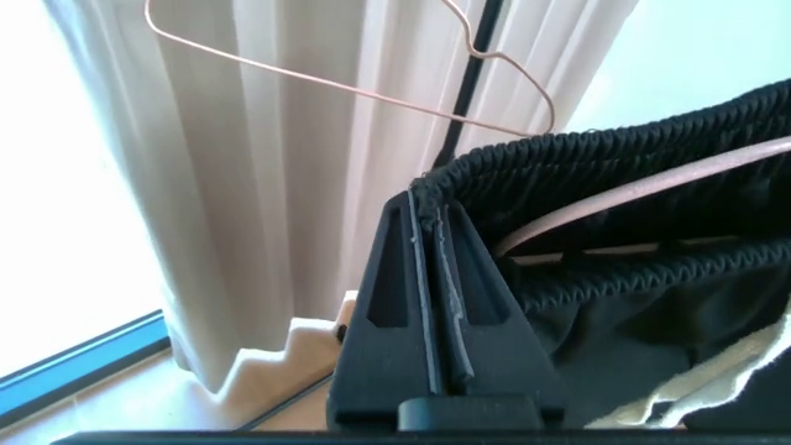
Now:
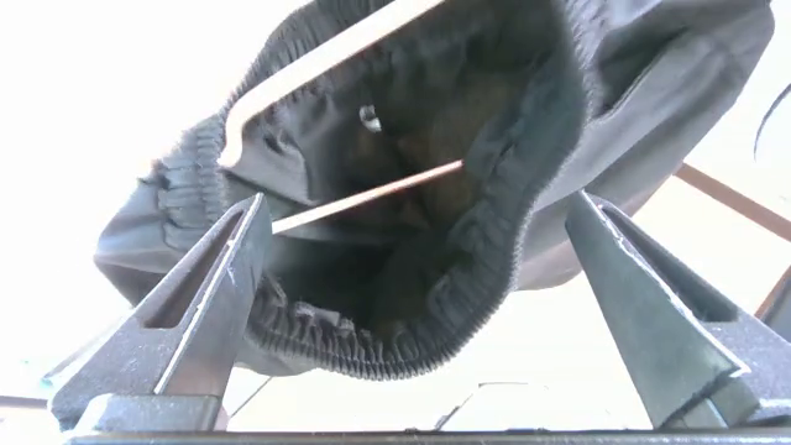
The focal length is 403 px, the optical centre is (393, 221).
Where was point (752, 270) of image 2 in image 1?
out of view
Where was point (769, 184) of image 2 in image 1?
out of view
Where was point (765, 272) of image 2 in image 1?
out of view
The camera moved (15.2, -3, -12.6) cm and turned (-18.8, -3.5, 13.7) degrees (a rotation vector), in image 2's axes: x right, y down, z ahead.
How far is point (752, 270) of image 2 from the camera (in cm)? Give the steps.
In image 1: out of view, so can't triangulate
Estimated depth ≈ 126.1 cm
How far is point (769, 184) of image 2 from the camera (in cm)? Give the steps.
In image 1: out of view, so can't triangulate
Estimated depth ≈ 123.8 cm
